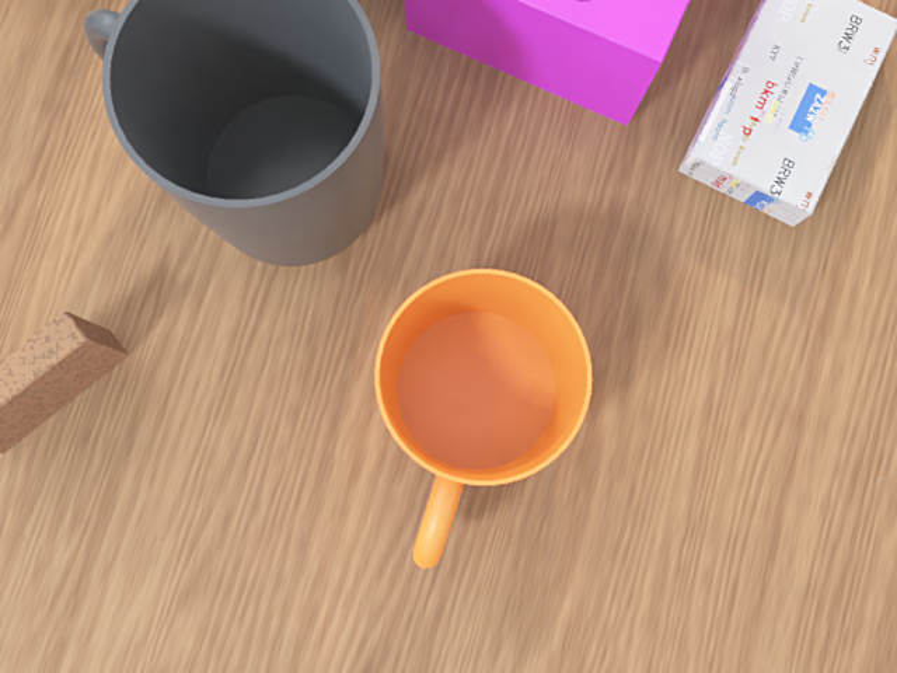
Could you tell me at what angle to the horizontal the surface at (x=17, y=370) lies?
0 deg
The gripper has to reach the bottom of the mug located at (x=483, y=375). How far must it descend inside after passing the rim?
56 millimetres
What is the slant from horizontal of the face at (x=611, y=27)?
0 deg
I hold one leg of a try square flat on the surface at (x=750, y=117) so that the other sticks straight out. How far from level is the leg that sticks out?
90 deg
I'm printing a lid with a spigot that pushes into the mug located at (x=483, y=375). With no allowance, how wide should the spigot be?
72 millimetres
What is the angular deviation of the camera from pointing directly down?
8 deg
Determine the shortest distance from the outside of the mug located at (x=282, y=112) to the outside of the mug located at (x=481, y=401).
39 millimetres
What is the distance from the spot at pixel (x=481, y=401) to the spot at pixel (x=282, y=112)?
149 millimetres
